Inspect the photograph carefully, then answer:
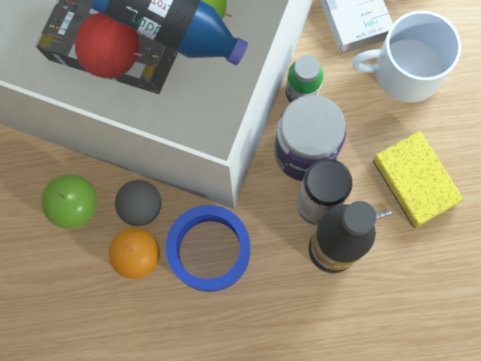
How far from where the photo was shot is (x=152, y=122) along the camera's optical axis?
934 mm

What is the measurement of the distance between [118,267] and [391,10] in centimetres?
49.1

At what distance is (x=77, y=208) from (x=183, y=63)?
240mm

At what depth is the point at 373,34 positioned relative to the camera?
0.927 meters

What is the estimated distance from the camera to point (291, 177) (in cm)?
91.0

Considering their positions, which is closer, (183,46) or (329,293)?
(183,46)

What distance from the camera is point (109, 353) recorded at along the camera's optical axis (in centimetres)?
87.2

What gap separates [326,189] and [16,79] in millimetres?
447

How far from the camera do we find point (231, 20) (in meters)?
0.964

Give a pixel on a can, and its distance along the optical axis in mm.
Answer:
(323, 189), 777 mm

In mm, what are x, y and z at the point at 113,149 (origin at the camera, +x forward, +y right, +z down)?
(822, -144, -35)

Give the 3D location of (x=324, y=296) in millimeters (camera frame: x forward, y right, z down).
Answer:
(884, 102, 142)

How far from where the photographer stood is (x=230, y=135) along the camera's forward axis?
0.928m

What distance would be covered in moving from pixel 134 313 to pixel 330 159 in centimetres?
30.8

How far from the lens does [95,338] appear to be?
877 mm

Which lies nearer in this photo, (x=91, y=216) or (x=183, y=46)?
(x=183, y=46)

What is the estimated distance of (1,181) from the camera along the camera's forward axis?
3.024 ft

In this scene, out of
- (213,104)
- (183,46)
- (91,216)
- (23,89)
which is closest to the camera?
(23,89)
